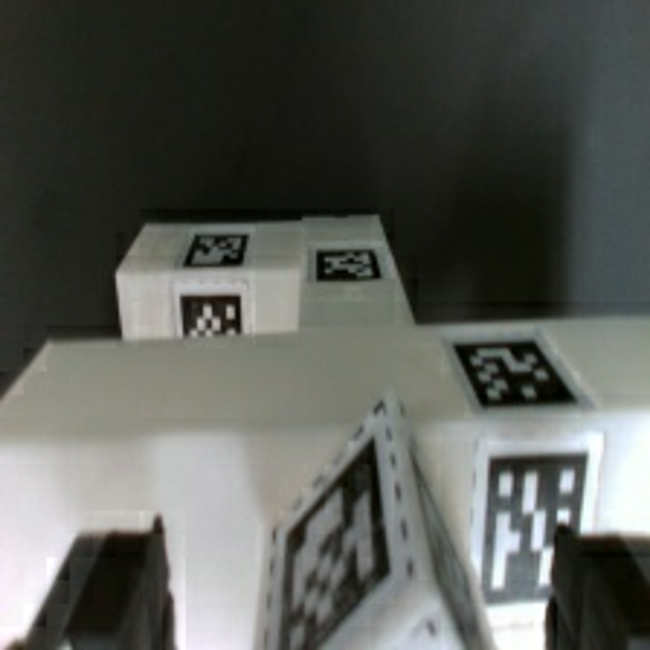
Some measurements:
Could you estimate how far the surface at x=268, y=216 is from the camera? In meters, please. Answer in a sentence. The camera is separated from the surface at x=268, y=216 by 0.180 meters.
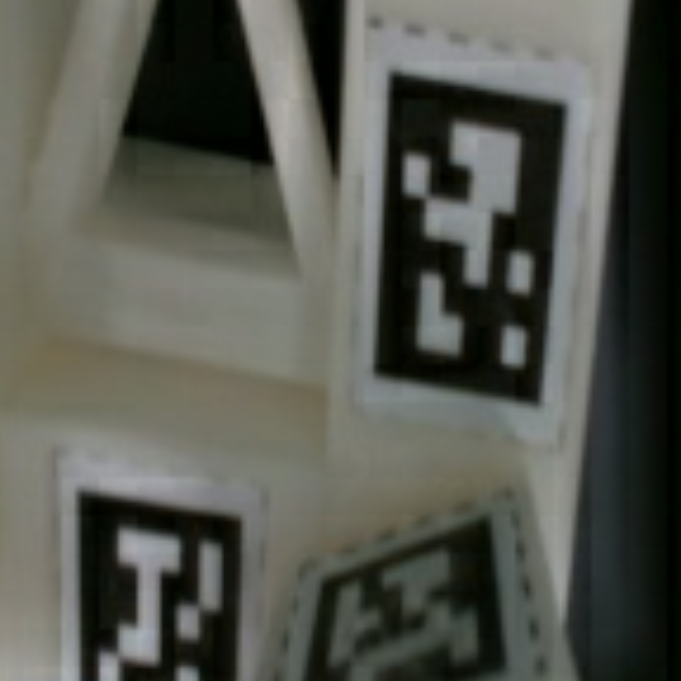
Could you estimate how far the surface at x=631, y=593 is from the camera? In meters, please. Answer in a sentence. The camera is separated from the surface at x=631, y=593 by 0.194 meters.
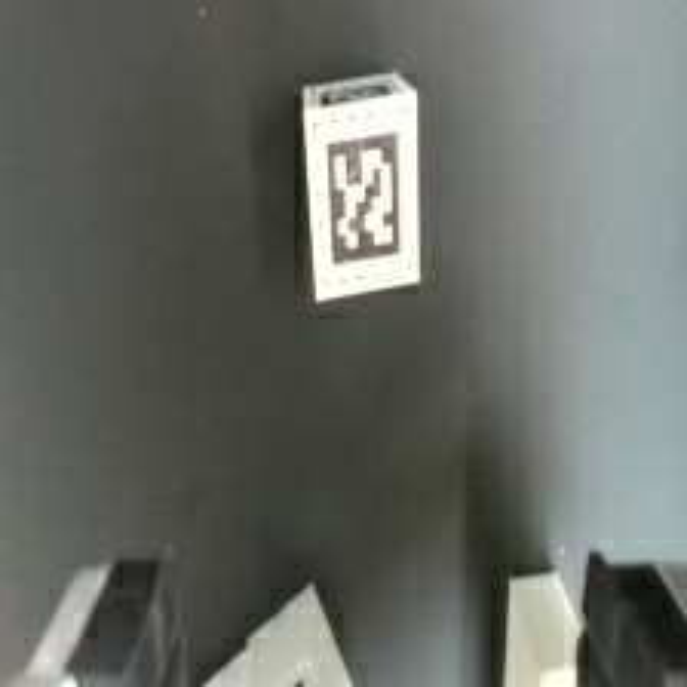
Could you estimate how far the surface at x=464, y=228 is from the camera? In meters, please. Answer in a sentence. The camera is separated from the surface at x=464, y=228 by 0.172 meters.
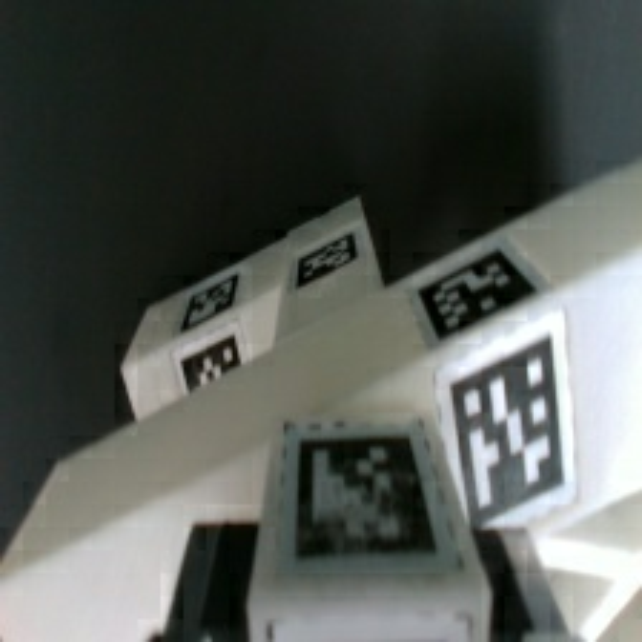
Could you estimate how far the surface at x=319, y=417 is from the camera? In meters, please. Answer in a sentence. The camera is separated from the surface at x=319, y=417 by 0.090 meters.
